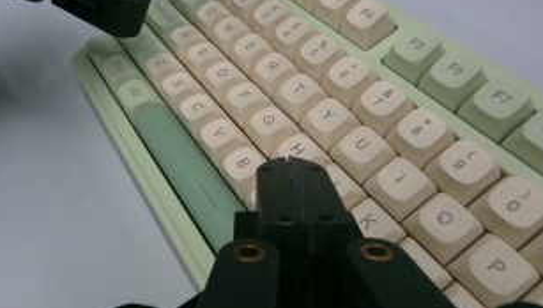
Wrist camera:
Which of the surface at (183,146) or the surface at (280,167) is the shorter distance from the camera? -> The surface at (280,167)
Camera-to-surface at (266,11) range? -> Approximately 190 mm
Has the surface at (259,52) got more than 230 mm of space between it and the camera? (yes/no) -> No
Need depth of the surface at (91,78) from the camera. -> Approximately 202 mm
